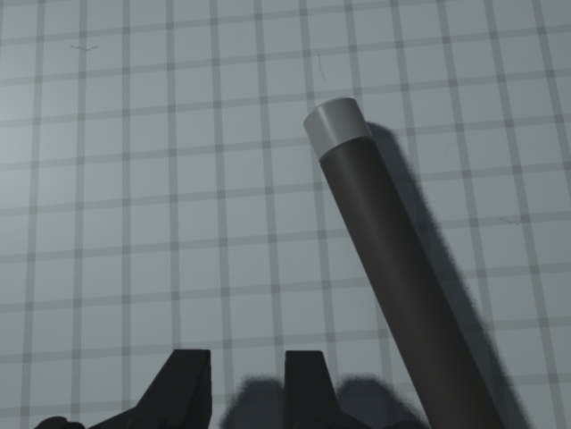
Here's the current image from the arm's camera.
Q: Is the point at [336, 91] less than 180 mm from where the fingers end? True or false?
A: true
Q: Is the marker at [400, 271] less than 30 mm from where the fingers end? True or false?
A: false
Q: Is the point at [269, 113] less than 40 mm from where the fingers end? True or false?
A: false
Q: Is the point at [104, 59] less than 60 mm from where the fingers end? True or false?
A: false
